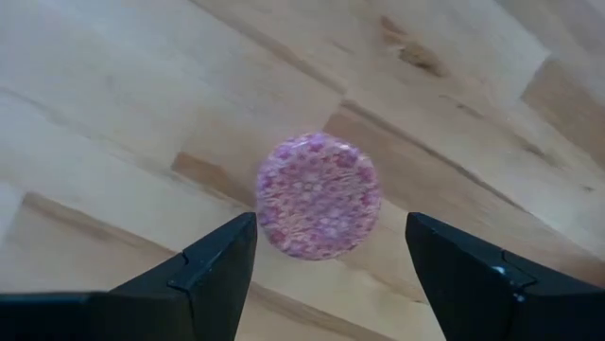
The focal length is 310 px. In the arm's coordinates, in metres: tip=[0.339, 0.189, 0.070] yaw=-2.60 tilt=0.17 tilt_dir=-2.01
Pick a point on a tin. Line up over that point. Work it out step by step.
Tin: at (318, 195)
Where the gripper would land: (321, 191)
Error right in the image ~ -0.002 m
Error up in the image ~ -0.003 m
Image right, in the arm's axes = (cos(yaw), sin(yaw)) = (cos(-2.60), sin(-2.60)) = (-0.857, -0.516)
Image up, in the arm's axes = (-sin(yaw), cos(yaw)) = (0.516, -0.857)
Move = error right * image right + error up * image up = -0.002 * (-0.857, -0.516) + (-0.003) * (0.516, -0.857) = (0.000, 0.004) m
New position = tip + move = (0.339, 0.189) + (0.000, 0.004) = (0.339, 0.193) m
Distance to move = sqrt(0.000**2 + 0.004**2) = 0.004 m
Lined up before the move (within 0.02 m)? 0.004 < 0.02, so yes
